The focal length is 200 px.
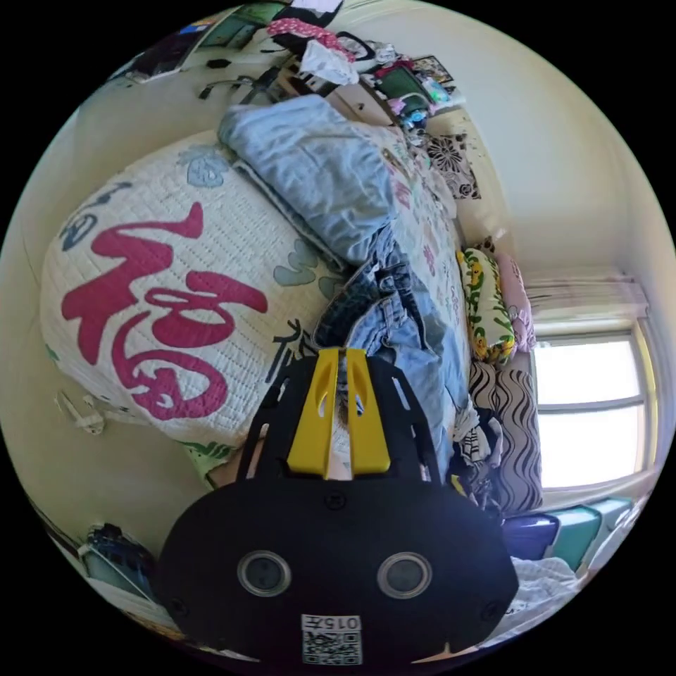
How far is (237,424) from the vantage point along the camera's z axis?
0.178 m

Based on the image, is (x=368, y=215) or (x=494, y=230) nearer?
(x=368, y=215)

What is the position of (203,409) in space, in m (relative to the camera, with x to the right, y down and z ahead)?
(-0.127, 0.060, 0.150)

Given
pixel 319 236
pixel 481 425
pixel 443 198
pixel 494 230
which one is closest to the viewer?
pixel 319 236

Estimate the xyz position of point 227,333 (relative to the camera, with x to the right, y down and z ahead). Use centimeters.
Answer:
(-10.2, -1.0, 15.9)

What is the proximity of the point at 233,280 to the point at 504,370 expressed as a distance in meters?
1.775

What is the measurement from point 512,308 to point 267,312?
160.3 centimetres

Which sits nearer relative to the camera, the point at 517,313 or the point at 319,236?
the point at 319,236

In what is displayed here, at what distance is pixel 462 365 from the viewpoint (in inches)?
39.76

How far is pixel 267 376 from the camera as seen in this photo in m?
0.190

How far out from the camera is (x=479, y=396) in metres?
1.129

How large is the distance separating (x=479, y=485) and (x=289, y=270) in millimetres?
1411

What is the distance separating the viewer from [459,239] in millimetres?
1502

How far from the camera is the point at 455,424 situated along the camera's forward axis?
0.826 metres

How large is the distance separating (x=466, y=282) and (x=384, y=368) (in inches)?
59.16

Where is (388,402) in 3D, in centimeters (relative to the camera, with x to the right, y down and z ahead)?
(2.1, 2.6, 8.4)

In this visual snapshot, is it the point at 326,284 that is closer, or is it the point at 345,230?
the point at 345,230

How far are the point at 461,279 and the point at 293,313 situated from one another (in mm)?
1428

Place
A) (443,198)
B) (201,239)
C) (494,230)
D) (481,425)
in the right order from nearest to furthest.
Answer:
(201,239), (481,425), (443,198), (494,230)

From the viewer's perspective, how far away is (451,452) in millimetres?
734

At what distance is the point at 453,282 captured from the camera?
952 mm

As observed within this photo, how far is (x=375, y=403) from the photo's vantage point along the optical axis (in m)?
0.084

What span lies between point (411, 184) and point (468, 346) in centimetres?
111.7
